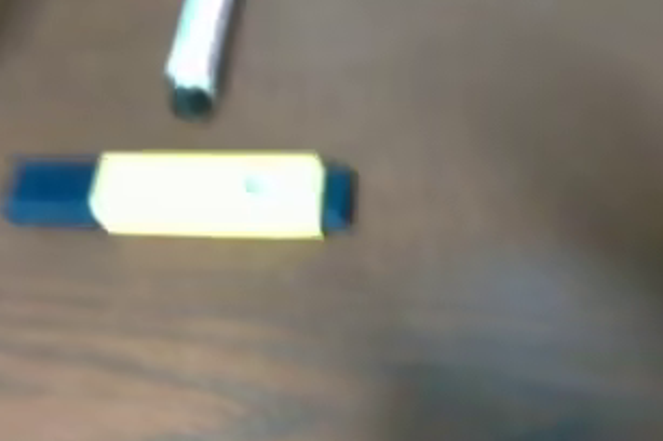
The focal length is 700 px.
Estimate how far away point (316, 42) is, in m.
0.28
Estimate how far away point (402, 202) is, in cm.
24.3
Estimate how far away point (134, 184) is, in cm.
23.5
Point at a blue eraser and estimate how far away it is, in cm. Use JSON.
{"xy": [52, 182], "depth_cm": 23.7}
